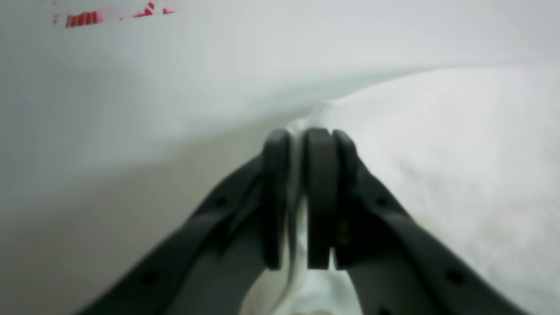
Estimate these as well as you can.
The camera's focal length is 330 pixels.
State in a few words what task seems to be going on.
picking up or folding white cloth
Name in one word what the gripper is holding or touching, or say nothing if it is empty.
cloth
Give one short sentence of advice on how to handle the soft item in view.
Grip it firmly at the edge and lift slowly so it doesn't slip or snag.
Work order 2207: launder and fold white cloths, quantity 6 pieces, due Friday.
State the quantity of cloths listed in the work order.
6 pieces
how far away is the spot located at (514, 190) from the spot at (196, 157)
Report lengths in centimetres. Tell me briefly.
Close to 15.5 centimetres.
